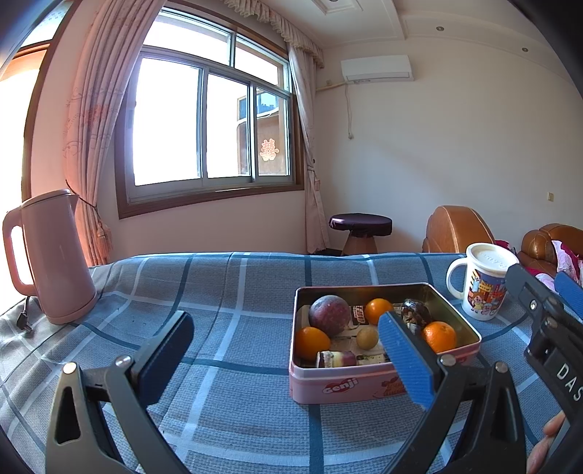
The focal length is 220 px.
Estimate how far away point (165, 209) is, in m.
1.130
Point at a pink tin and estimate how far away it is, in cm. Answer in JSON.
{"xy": [377, 380], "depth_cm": 15.4}
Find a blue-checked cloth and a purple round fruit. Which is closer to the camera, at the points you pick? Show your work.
Blue-checked cloth: at (225, 412), depth ~ 15.5 cm
Purple round fruit: at (328, 315), depth ~ 24.2 cm
Compare the depths: 15.5 < 24.2
Closer to the camera: blue-checked cloth
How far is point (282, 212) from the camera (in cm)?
210.5
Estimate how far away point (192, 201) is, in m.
1.273
